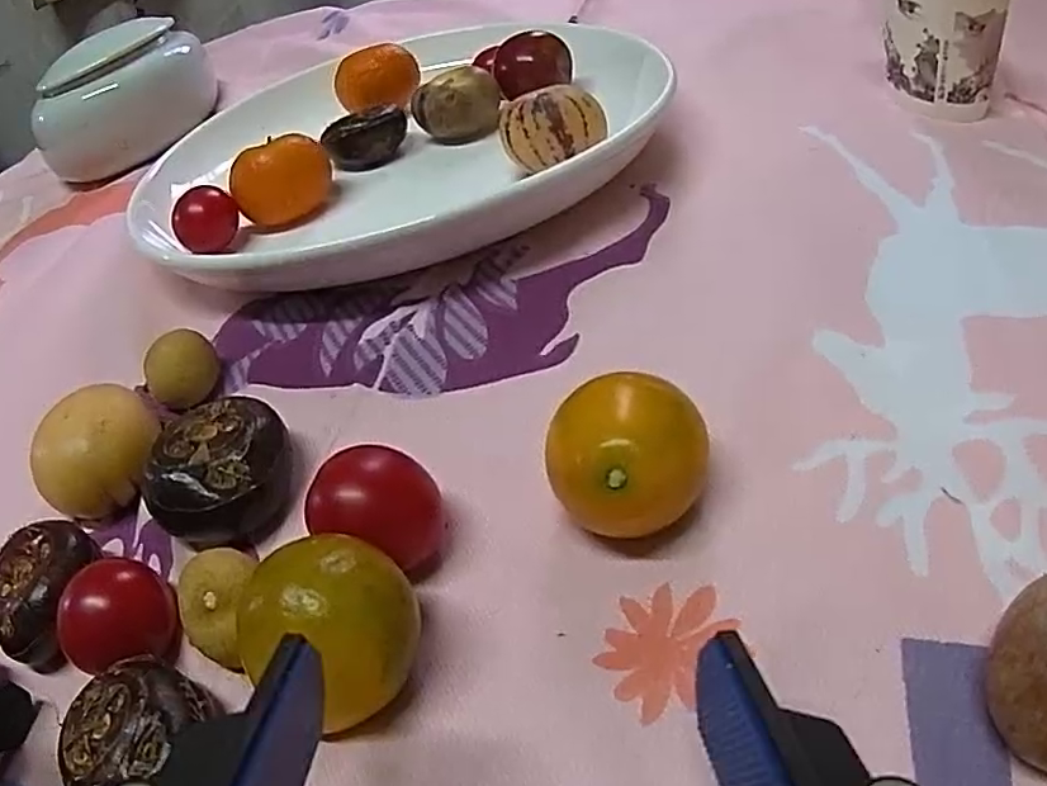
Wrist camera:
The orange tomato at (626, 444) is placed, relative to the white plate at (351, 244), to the right in this shot.
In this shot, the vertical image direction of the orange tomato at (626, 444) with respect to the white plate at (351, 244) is down.
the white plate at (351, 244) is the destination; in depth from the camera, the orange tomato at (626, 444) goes farther
